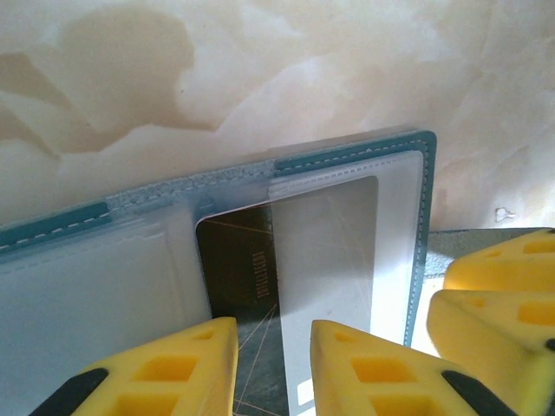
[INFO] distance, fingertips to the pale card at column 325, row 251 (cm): 3
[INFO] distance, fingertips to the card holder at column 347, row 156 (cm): 6
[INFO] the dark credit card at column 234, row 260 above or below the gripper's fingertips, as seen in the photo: above
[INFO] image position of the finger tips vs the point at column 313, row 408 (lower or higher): higher
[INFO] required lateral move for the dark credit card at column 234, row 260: left
